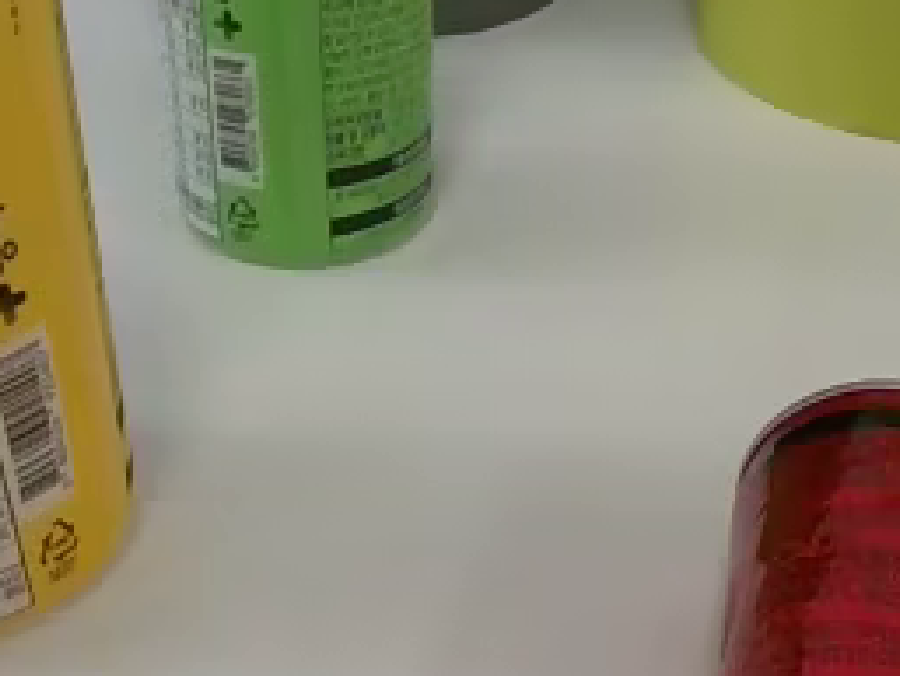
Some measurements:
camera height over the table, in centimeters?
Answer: The lens's height over the table is 17.9 centimeters.
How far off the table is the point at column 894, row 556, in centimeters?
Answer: Relative to the table, the height of the point at column 894, row 556 is 5.2 centimeters.
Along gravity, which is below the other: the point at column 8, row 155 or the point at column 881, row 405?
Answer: The one that's lower is the point at column 881, row 405.
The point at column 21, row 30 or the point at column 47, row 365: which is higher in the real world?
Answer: Of the point at column 21, row 30 and the point at column 47, row 365, the point at column 21, row 30 is higher.
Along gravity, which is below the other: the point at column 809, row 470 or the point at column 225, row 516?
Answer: The one that's lower is the point at column 225, row 516.
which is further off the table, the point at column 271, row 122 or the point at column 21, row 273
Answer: Of the point at column 271, row 122 and the point at column 21, row 273, the point at column 21, row 273 is higher.
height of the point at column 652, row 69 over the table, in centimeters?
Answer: The point at column 652, row 69 is 0.0 centimeters above the table.
